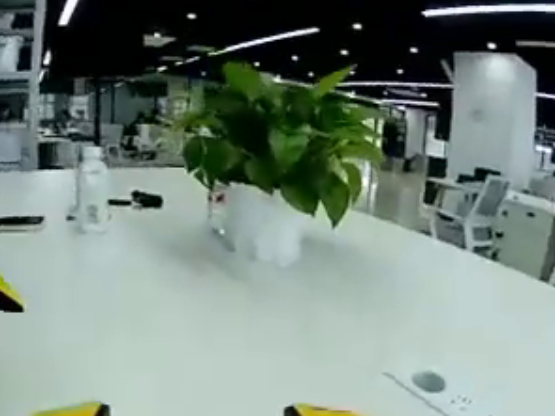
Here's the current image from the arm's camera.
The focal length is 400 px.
3D dist the surface at (34,76) to the surface at (484,226):
328 centimetres
which nearer the surface at (34,76) or the surface at (512,81):
the surface at (34,76)
more remote of the surface at (232,202) and the surface at (12,38):
the surface at (12,38)
the surface at (239,42)/the surface at (484,226) farther from lens:
the surface at (239,42)
the surface at (158,68) depth:
581 centimetres
